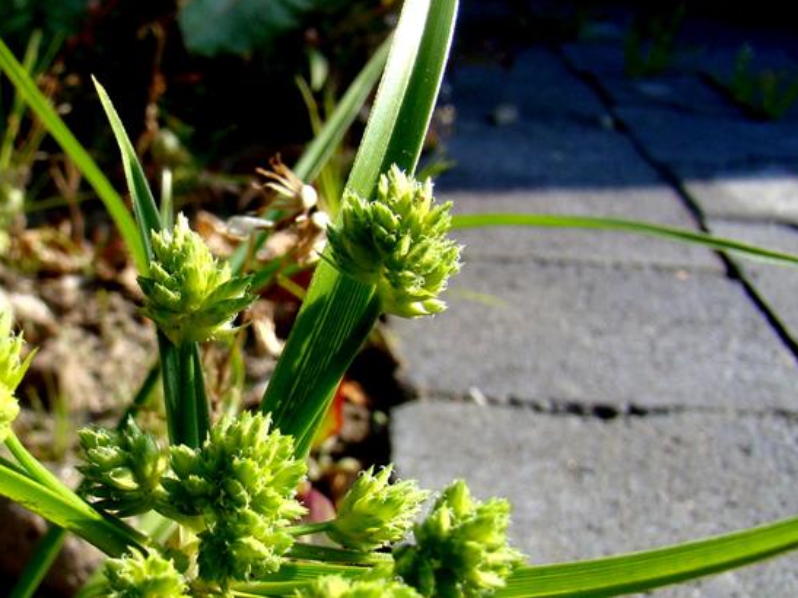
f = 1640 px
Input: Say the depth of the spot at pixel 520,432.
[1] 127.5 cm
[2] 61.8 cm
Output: 2
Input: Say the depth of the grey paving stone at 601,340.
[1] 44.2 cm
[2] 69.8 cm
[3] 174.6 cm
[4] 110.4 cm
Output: 2
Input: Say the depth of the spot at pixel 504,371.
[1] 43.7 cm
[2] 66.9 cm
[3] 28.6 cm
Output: 2
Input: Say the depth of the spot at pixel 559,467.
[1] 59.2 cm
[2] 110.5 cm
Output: 1
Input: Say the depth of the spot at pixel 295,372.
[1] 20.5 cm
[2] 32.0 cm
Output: 2
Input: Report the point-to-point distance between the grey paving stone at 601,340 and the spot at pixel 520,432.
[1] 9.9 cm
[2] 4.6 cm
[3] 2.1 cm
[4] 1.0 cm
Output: 1
